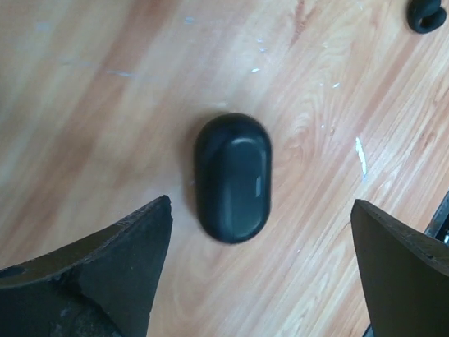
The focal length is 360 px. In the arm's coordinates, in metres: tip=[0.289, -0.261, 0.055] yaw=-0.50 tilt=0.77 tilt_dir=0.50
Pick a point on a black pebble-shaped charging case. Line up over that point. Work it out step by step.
Black pebble-shaped charging case: at (233, 177)
Where the gripper would land: (239, 190)
Error right in the picture ≈ -0.003 m
Error up in the picture ≈ 0.006 m
Picture right, in the arm's axes = (cos(yaw), sin(yaw)) = (cos(-0.50), sin(-0.50)) = (0.878, -0.479)
Picture up, in the arm's axes = (-sin(yaw), cos(yaw)) = (0.479, 0.878)
Move = error right × picture right + error up × picture up = -0.003 × (0.878, -0.479) + 0.006 × (0.479, 0.878) = (0.000, 0.007) m
Goal = tip + move = (0.289, -0.261) + (0.000, 0.007) = (0.289, -0.254) m
Length of the move = √(0.000² + 0.007²) = 0.007 m
Lined up before the move (within 0.02 m)? 0.007 < 0.02, so yes
